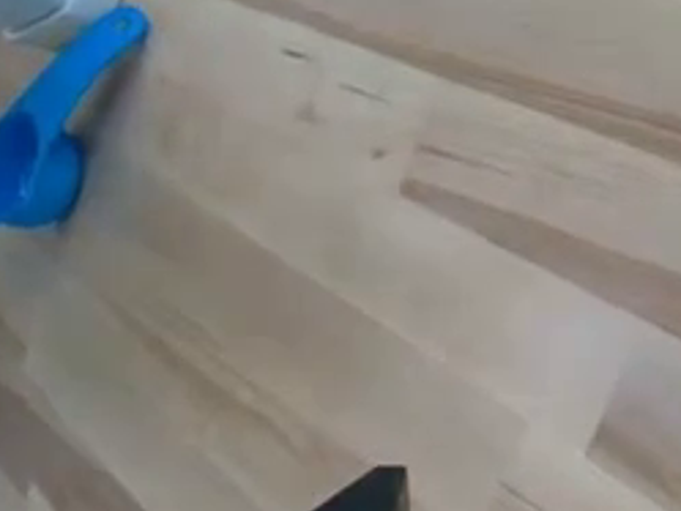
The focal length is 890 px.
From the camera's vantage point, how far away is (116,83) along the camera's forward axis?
0.49m

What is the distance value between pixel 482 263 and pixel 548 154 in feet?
0.14

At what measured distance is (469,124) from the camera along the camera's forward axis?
304 millimetres

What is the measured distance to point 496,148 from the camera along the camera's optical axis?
11.57 inches

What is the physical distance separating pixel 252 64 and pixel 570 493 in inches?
9.44

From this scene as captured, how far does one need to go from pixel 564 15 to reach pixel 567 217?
0.07m

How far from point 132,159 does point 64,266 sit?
7.8cm

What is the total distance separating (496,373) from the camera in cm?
27.8

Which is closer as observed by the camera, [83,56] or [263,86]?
[263,86]

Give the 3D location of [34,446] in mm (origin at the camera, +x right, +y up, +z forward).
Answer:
(-160, -104, 500)

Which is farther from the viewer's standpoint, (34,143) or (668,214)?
(34,143)

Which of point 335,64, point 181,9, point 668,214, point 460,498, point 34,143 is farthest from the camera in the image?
point 34,143

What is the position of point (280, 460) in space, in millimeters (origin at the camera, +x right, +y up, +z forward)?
(-22, -80, 349)

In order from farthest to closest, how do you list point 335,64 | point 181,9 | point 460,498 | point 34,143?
point 34,143 > point 181,9 > point 335,64 > point 460,498

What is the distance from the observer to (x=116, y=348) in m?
0.45

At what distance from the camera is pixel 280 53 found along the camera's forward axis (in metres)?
0.39

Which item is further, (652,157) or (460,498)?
(460,498)

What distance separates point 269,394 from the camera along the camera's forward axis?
360 millimetres

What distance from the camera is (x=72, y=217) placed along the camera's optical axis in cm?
50.5

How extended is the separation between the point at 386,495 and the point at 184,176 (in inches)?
13.85

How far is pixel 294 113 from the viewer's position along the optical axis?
0.38 metres

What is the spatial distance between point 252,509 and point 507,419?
13.2 centimetres

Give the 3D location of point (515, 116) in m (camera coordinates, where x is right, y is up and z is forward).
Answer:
(0.058, 0.045, 0.290)
